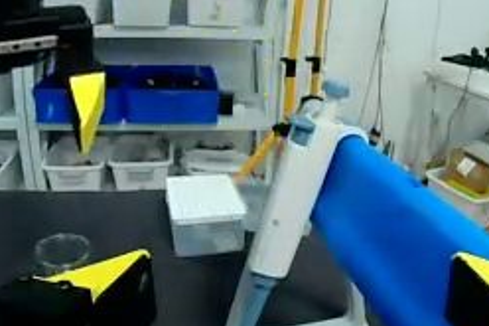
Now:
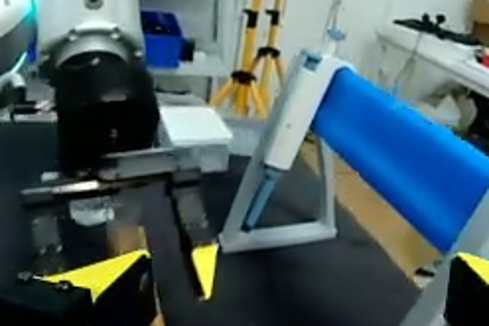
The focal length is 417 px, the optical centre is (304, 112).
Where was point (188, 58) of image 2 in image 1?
[227, 112]
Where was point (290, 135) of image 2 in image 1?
[279, 232]
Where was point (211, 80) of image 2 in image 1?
[255, 133]
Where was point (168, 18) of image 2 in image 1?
[205, 71]
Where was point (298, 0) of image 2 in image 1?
[340, 44]
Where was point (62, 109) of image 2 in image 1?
moved
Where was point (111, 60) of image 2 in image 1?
moved
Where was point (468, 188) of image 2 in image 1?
out of view
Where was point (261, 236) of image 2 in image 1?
out of view
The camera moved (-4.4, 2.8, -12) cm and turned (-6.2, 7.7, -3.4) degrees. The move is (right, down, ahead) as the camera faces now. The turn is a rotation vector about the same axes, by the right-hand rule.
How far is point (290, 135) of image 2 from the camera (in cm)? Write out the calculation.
In image 1: (279, 232)
Lens distortion: small
Without the rotation = (279, 232) rotated by (6.2, -7.7, 3.4) degrees = (218, 183)
Parallax in x = 218 − 290 = -72 px
Pixels from centre = 218 − 304 = -86 px
Depth = (focal length × move right − pixels from centre × move ahead) / parallax = (417 × (-4.4) − (-86) × (-12)) / (-72) = (-1834.8 − 1032) / (-72) = -2866.8 / (-72) = 39.8 cm
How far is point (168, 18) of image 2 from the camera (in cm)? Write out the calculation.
In image 1: (205, 71)
Lens distortion: too large to triangulate
Depth ≈ 217.0 cm
